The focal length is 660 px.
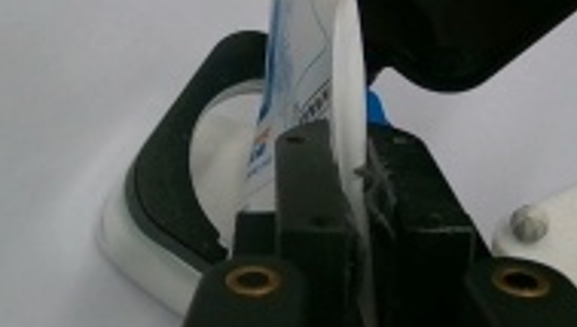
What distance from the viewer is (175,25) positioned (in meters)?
0.290

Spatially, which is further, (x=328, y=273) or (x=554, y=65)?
(x=554, y=65)

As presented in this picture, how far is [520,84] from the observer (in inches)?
14.35

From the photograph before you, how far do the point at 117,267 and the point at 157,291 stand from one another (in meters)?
0.018

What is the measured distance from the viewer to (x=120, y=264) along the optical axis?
0.241 metres

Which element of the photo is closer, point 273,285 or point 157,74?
point 273,285

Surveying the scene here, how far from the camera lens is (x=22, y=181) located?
0.244 meters

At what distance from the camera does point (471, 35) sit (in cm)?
19.6

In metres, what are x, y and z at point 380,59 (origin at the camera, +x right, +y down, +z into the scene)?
(0.029, -0.033, 0.213)

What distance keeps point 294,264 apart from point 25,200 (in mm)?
188

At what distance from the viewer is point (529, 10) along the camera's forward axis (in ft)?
0.606

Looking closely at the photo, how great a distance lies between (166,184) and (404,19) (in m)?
0.087

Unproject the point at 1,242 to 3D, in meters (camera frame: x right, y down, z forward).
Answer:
(-0.103, 0.029, 0.235)

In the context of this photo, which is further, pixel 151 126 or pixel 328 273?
pixel 151 126

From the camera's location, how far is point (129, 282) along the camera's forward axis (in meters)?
0.249

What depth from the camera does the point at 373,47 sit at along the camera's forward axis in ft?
0.689

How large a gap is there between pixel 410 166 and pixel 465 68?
0.384 feet

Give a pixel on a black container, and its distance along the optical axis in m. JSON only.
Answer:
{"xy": [181, 169], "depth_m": 0.184}
